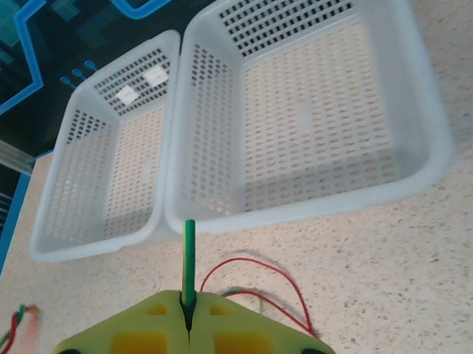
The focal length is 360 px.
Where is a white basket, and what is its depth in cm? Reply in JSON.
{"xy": [310, 112], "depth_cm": 44.7}
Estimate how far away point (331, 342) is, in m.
0.332
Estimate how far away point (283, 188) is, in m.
0.425
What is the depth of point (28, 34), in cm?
59.2
